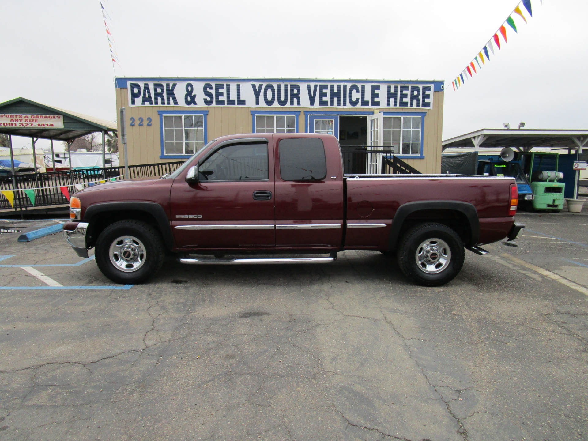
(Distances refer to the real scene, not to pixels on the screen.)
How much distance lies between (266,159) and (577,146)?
60.0ft

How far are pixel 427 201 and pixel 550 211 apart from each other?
13591 millimetres

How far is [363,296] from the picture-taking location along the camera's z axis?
475 cm

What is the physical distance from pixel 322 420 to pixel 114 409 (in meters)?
1.38

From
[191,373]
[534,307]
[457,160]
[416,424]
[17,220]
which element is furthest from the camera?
[457,160]

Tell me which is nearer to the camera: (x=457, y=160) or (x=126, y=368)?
(x=126, y=368)

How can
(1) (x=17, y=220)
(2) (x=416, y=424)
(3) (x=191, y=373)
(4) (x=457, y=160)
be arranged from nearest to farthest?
(2) (x=416, y=424), (3) (x=191, y=373), (1) (x=17, y=220), (4) (x=457, y=160)

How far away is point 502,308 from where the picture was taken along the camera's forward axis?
173 inches

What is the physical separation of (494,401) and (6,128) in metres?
16.6

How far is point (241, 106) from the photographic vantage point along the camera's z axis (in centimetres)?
1405

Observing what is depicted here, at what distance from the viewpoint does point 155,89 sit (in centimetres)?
1382

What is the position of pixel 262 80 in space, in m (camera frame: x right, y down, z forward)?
(-1.12, -5.06, 13.87)

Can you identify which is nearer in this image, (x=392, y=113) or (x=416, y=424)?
(x=416, y=424)

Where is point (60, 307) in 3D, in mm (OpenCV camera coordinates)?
(-2655, 982, 4371)

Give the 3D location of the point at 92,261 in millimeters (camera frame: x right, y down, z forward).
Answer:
(-3359, 680, 6402)

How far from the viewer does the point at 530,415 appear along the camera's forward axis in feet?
8.29

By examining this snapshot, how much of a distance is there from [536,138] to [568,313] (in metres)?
16.4

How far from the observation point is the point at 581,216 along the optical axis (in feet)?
45.0

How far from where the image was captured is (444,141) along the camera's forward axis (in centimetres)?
1969

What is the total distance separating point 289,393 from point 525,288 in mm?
3928

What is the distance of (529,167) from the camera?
16953 mm

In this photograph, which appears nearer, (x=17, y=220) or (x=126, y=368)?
(x=126, y=368)

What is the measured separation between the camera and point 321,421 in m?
2.45
